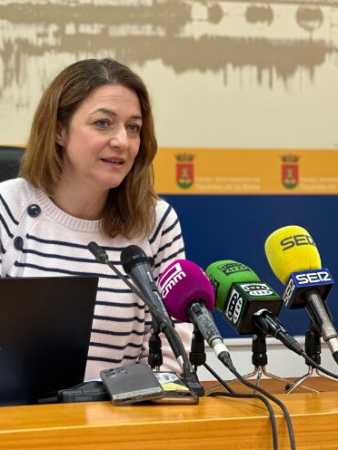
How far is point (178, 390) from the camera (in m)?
2.365
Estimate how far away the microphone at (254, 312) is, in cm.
253.4
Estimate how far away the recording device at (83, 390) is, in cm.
243.8
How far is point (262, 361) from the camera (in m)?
2.567
